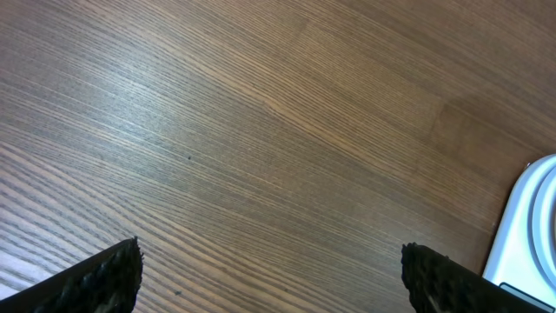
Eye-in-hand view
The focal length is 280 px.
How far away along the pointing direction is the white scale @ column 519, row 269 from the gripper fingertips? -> 120 millimeters from the fingertips.
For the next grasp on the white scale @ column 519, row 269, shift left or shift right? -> It's right for the white scale @ column 519, row 269.
